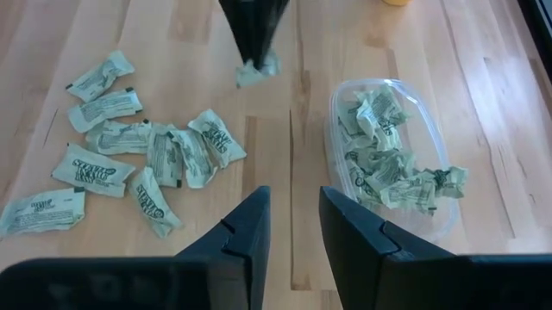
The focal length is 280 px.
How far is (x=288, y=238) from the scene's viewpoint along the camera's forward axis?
237mm

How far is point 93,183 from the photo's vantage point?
0.22 metres

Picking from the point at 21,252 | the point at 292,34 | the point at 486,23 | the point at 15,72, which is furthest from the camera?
the point at 486,23

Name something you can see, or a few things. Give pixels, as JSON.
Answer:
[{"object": "clear tub", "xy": [392, 155]}]

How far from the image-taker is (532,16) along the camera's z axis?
0.40 metres

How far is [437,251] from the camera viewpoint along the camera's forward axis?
2.46 inches

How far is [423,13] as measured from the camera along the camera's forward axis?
0.38 meters

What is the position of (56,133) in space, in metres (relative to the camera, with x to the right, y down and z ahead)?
(-0.183, -0.018, 0.233)

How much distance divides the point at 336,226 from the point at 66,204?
212 millimetres

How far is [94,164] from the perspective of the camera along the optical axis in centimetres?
22.5

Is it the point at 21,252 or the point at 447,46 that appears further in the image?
the point at 447,46

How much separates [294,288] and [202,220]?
0.09 m

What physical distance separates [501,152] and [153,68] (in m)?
0.38

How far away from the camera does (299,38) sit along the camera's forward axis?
1.048 feet

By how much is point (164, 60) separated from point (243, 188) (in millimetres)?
151

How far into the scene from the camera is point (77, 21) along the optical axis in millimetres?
276

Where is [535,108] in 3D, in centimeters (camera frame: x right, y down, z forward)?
(32.5, -5.8, 34.7)

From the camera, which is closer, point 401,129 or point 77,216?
point 77,216
